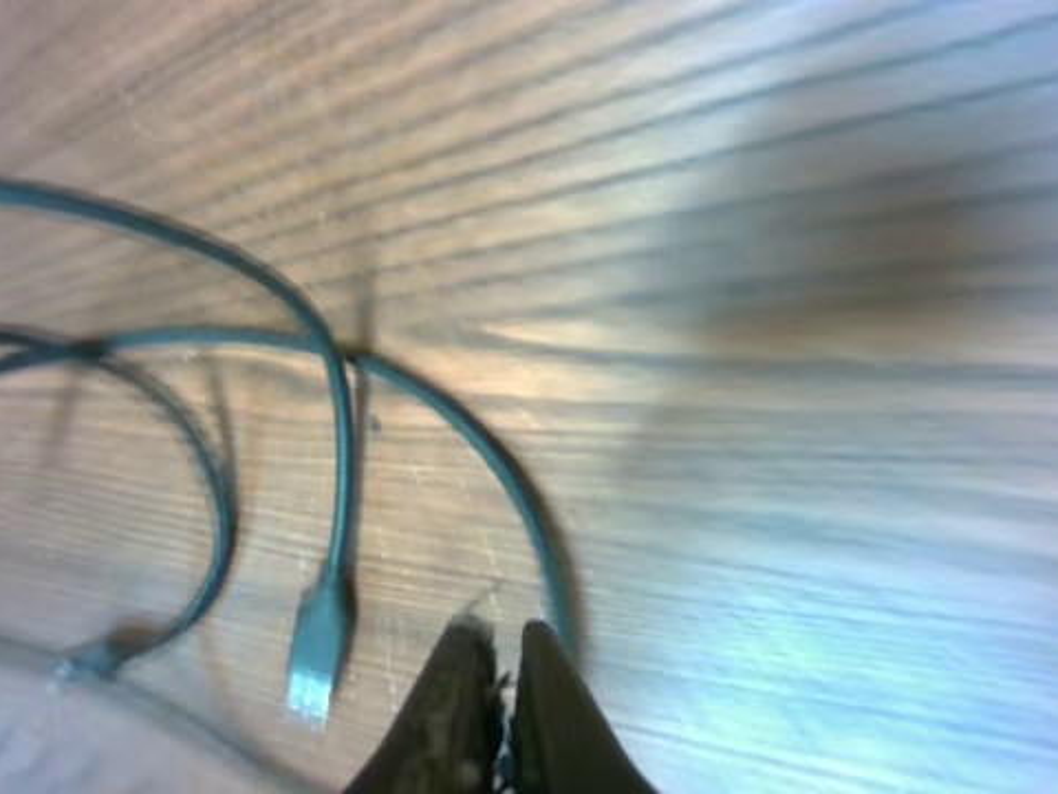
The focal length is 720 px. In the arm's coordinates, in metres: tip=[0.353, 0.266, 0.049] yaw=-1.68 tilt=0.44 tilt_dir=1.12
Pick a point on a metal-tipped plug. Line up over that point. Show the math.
Metal-tipped plug: at (325, 629)
Spot straight below the gripper: (625, 503)
Error right in the picture: about -0.077 m
Error up in the picture: about -0.050 m
Picture right, in the arm's axes = (cos(yaw), sin(yaw)) = (cos(-1.68), sin(-1.68)) = (-0.109, -0.994)
Picture up, in the arm's axes = (-sin(yaw), cos(yaw)) = (0.994, -0.109)
Move = error right * picture right + error up * picture up = -0.077 * (-0.109, -0.994) + (-0.050) * (0.994, -0.109) = (-0.041, 0.082) m
Target = tip + move = (0.353, 0.266) + (-0.041, 0.082) = (0.312, 0.348) m
Length of the move = sqrt((-0.041)^2 + 0.082^2) = 0.092 m
Lined up already (within 0.02 m)? 0.092 >= 0.02, so no
